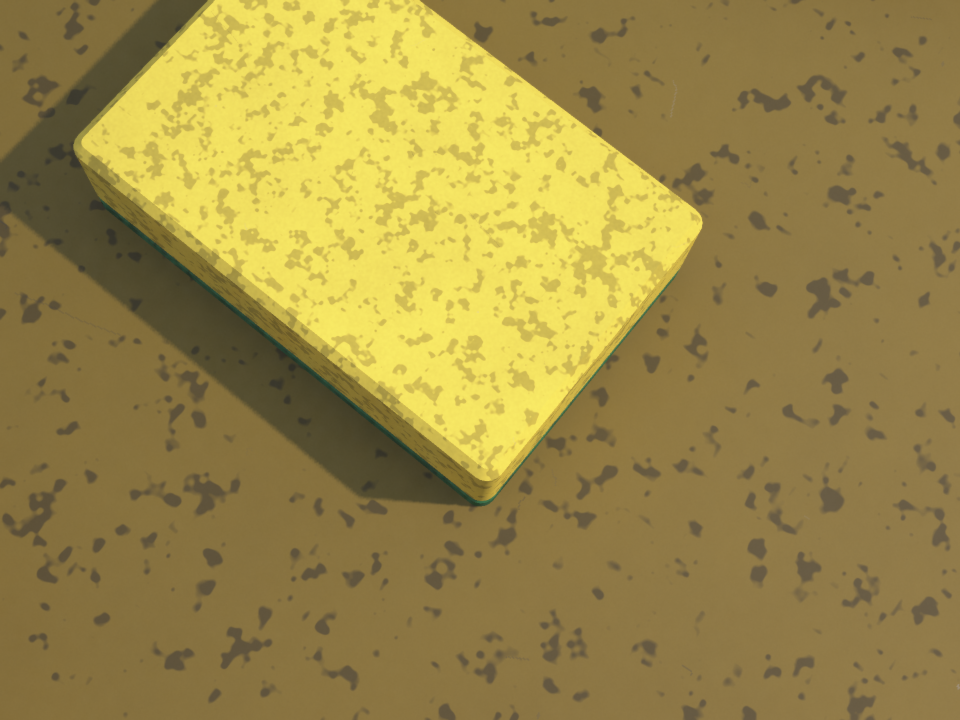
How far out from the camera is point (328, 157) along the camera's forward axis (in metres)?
0.317

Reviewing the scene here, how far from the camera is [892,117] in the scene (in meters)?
0.361

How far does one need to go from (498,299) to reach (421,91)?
48 mm

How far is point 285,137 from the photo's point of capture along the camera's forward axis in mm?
318

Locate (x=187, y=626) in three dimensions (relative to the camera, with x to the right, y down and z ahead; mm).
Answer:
(-61, 56, 324)

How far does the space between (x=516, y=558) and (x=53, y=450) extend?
0.102 meters

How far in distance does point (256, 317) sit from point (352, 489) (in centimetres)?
4.2

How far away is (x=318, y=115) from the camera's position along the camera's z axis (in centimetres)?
31.9

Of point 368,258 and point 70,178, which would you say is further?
point 70,178

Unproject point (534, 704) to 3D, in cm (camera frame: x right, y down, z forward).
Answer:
(1.1, 7.2, 32.3)

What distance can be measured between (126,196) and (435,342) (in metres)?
0.070

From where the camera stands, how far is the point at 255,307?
0.317 m

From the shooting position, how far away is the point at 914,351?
346 mm

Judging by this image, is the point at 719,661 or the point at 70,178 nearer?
the point at 719,661

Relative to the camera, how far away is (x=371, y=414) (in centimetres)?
32.6

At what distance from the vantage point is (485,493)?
1.040 feet
